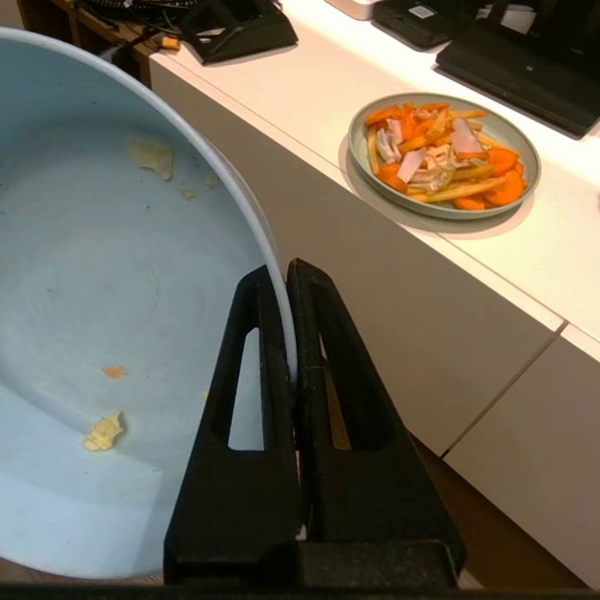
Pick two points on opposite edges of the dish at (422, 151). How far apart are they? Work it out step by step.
True size ≈ 19.6 cm
Opposite edges: (349, 135), (538, 177)
Apparent size = √((538 − 349)² + (177 − 135)²) = 194 px
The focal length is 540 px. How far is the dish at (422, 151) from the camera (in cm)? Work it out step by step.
Depth = focal length × true size / apparent size = 540 × 19.6 / 194 = 54.6 cm
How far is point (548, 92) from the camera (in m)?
0.639
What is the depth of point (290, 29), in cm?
70.0
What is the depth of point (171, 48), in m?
0.708
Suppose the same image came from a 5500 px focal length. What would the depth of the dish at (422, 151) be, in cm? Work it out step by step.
Depth = focal length × true size / apparent size = 5500 × 19.6 / 194 = 555.7 cm
